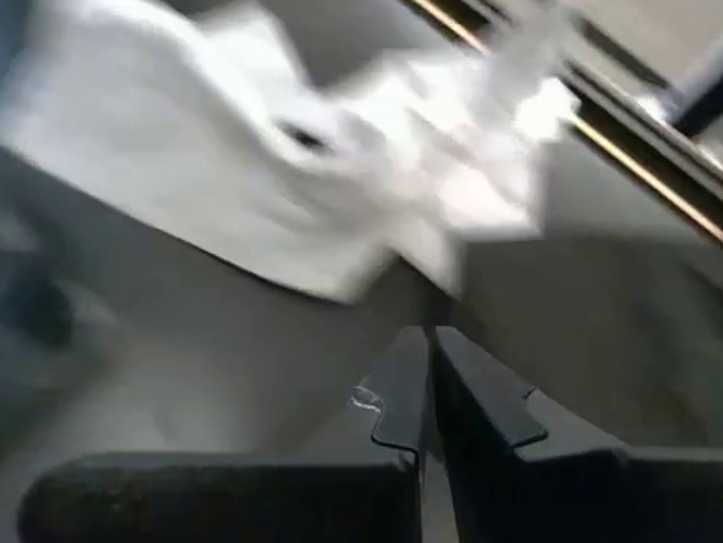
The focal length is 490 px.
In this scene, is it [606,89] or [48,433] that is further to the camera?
[606,89]

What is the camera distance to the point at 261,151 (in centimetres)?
23.7

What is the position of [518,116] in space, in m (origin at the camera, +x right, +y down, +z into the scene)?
(0.097, -0.095, 0.294)

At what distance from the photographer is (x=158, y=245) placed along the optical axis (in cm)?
27.2

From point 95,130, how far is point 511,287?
242mm

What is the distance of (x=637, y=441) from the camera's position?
211 millimetres

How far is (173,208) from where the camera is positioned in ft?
0.90

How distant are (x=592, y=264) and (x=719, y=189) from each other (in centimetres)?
12.8

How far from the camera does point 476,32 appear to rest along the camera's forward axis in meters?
0.33

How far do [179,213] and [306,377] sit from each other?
114 millimetres

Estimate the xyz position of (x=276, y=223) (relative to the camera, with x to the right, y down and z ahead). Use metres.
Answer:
(-0.046, -0.026, 0.269)

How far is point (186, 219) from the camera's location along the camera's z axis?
0.900 feet

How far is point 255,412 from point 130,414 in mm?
59

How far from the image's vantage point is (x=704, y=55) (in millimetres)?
1443

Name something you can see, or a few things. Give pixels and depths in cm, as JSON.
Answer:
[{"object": "spread grey towel", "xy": [302, 227], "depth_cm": 26.0}]

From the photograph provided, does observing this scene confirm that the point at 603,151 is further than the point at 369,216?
Yes

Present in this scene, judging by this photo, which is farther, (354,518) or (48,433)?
(48,433)

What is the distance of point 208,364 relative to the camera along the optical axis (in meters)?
0.25
